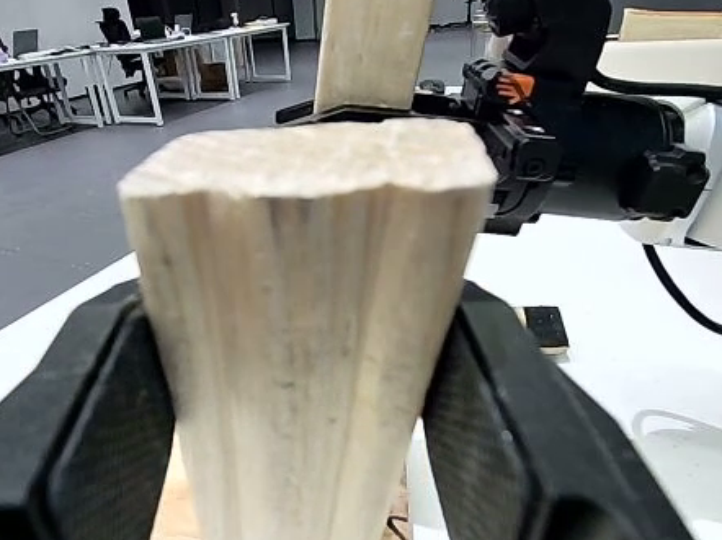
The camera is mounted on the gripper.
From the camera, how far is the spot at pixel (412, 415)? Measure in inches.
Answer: 3.1 inches
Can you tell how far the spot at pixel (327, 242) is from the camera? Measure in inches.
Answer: 2.4 inches
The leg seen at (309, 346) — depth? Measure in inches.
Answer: 2.7 inches
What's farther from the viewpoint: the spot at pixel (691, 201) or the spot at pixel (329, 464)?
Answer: the spot at pixel (691, 201)
